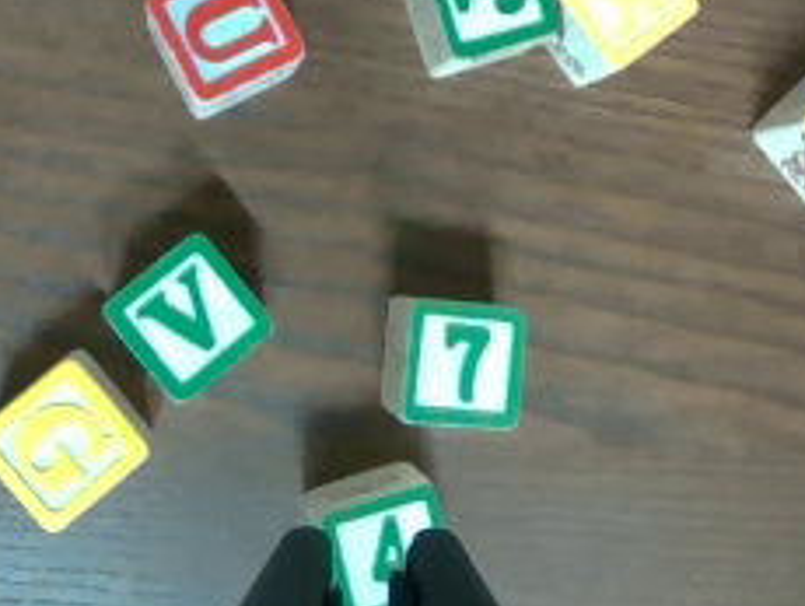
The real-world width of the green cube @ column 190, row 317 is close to 3.0cm.
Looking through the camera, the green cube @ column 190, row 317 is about 27.1cm away.
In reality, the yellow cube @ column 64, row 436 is 3.3cm wide.
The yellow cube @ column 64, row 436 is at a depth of 26.5cm.
